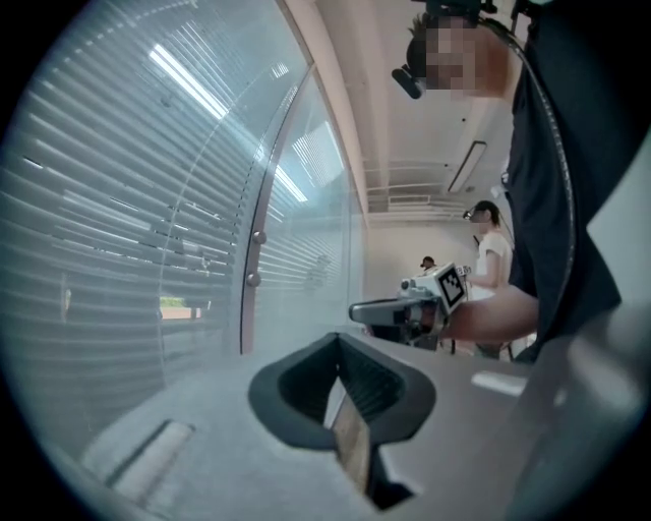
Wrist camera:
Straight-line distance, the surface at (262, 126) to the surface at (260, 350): 61.9 cm.
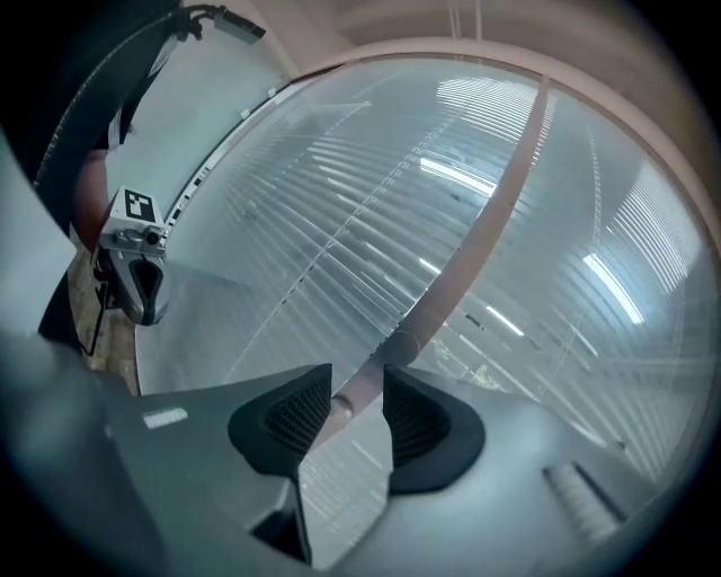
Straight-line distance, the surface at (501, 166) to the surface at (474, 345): 26.1 cm.
